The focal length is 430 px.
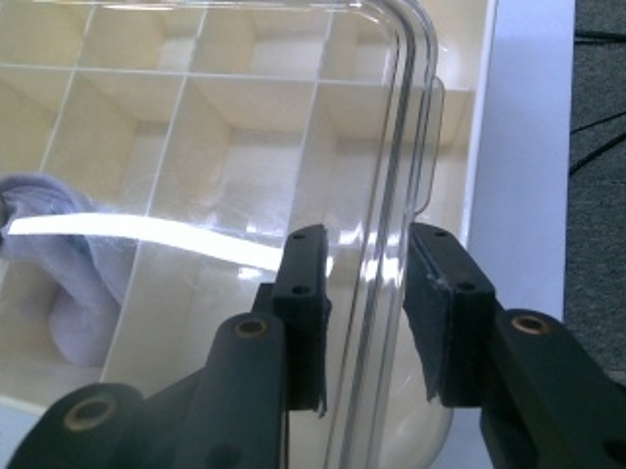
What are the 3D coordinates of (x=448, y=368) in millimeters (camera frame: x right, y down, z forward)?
(25, 24, 76)

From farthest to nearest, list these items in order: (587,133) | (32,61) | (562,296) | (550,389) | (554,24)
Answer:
(587,133)
(32,61)
(554,24)
(562,296)
(550,389)

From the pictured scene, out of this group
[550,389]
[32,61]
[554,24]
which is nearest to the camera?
[550,389]

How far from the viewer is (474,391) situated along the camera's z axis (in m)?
0.08

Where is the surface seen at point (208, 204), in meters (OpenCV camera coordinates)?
(-0.049, -0.014, 0.201)

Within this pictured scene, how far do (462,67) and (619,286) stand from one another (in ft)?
2.46

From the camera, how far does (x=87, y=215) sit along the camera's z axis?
0.15 metres

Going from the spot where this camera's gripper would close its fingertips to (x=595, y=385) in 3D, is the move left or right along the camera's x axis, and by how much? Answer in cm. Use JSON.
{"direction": "right", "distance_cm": 2.5}

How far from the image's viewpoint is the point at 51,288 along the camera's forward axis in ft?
0.64

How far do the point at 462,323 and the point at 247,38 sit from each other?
20.2 centimetres

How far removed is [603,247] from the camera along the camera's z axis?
75.6 cm

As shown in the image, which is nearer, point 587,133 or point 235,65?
point 235,65

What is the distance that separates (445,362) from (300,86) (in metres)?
0.13

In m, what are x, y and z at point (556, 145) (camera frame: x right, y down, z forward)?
(0.109, -0.040, 0.186)

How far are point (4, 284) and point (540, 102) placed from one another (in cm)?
24.5

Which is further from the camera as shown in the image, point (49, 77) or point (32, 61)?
point (32, 61)

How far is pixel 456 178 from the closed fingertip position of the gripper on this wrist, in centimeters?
9.1

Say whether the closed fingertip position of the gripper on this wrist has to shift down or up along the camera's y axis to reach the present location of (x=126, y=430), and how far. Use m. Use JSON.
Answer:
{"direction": "down", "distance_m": 0.019}

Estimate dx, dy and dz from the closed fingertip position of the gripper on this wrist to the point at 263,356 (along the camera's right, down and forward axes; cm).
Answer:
(-2.1, 1.2, -4.8)

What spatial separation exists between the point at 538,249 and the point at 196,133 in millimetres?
157

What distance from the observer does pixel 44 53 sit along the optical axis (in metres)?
0.24

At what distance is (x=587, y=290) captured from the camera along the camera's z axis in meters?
0.75

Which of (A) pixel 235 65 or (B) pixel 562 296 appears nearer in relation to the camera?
(B) pixel 562 296

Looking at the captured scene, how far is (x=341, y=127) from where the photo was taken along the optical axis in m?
0.18

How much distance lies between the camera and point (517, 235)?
0.18 m

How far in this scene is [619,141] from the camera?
788 millimetres

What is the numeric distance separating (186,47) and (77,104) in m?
0.07
